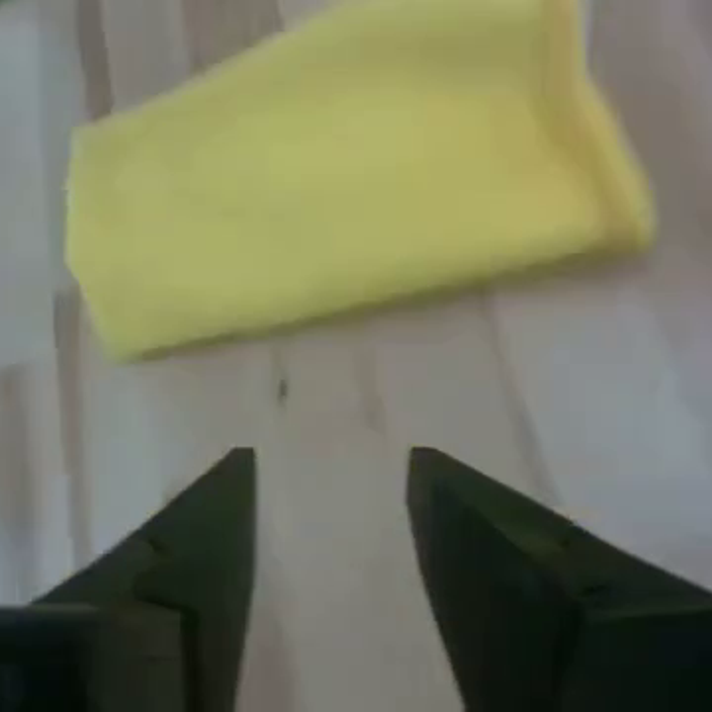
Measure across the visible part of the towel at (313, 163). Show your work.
Real span ≈ 21.5 cm
Endpoints: (66, 218), (603, 100)
Span in pixels = √((603 − 66)² + (218 − 100)²) = 550 px
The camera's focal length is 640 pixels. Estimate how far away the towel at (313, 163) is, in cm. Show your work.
Distance = focal length × real span / span in pixels = 640 × 21.5 / 550 = 25.0 cm
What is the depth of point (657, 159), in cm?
21.3
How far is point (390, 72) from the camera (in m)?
0.234
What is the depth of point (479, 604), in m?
0.081
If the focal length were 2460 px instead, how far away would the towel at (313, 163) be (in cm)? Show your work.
Distance = focal length × real span / span in pixels = 2460 × 21.5 / 550 = 96.2 cm
